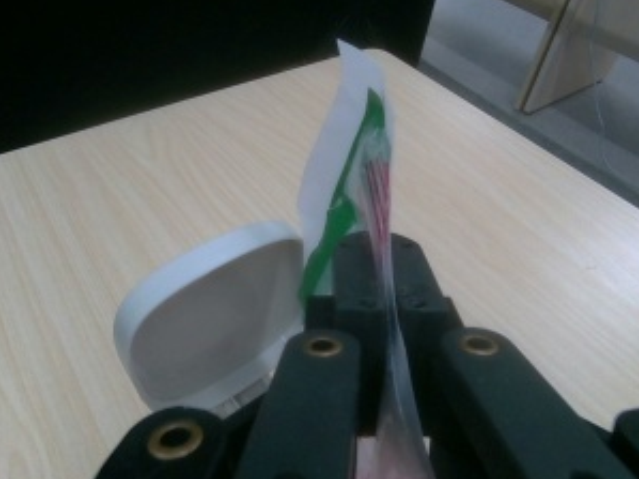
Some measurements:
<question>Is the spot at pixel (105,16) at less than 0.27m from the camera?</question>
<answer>No.</answer>
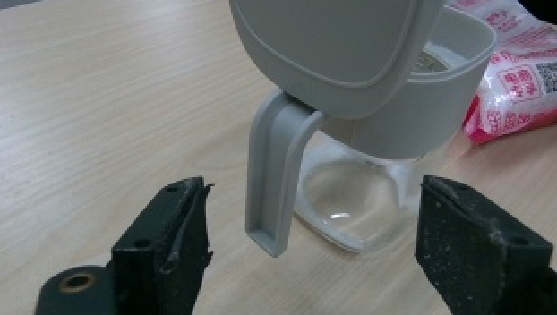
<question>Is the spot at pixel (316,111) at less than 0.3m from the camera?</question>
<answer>Yes.</answer>
